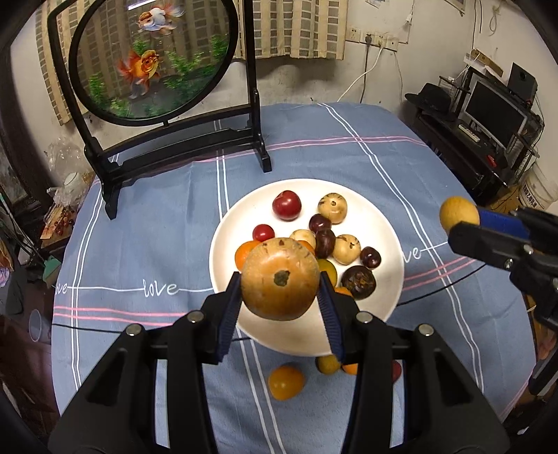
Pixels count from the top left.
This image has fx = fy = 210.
If you spun the picture half a turn, which of the brown-orange round fruit at [279, 279] or the bright orange at [285, 382] would sit higher in the frame?
Answer:
the bright orange
Rebuilding this photo as paper cutout layers, should the bright orange at [285, 382] be placed behind the brown-orange round fruit at [279, 279]?
Answer:
yes
